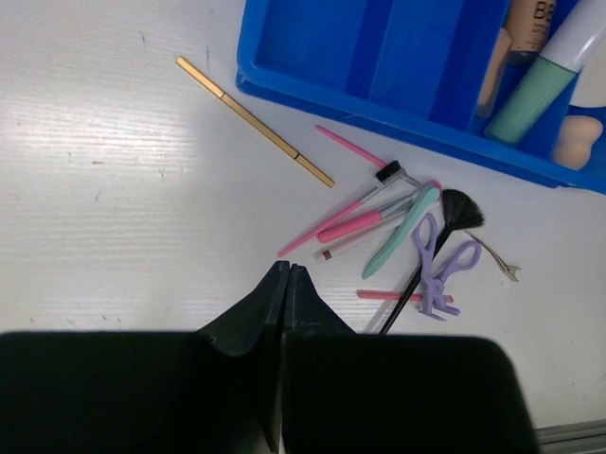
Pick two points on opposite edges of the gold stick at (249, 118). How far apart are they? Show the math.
Actual span ≈ 15.5 cm
Endpoints: (177, 58), (332, 186)
Apparent span = √((332 − 177)² + (186 − 58)²) = 201 px
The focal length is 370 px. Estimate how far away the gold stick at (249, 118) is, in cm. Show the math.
Distance = focal length × actual span / apparent span = 370 × 15.5 / 201 = 28.5 cm
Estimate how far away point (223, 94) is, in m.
0.284
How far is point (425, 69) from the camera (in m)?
0.315
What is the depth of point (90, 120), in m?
0.266
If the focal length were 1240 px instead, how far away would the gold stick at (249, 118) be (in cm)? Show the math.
Distance = focal length × actual span / apparent span = 1240 × 15.5 / 201 = 95.6 cm
